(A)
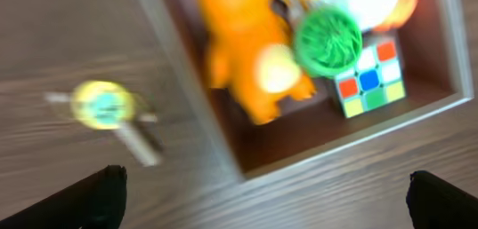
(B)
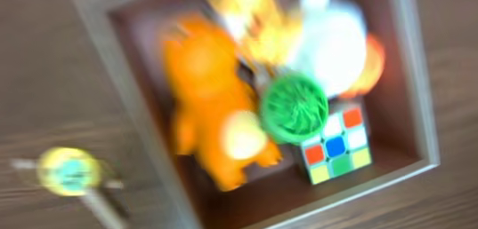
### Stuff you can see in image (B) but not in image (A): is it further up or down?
up

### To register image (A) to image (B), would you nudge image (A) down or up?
down

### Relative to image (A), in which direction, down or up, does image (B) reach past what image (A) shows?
up

